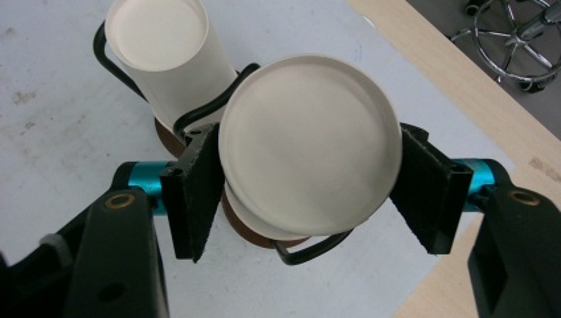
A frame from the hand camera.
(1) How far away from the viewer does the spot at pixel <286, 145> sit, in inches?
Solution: It's roughly 3.7 inches from the lens.
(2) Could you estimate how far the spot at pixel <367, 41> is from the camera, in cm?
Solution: The depth is 32.2 centimeters.
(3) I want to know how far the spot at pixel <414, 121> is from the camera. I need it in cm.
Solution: The depth is 30.9 centimeters.
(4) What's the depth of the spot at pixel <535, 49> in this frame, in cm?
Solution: Estimated at 101.1 centimeters.
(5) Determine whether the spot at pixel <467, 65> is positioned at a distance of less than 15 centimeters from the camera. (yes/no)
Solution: no
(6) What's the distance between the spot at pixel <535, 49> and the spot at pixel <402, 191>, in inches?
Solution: It's about 51.7 inches.
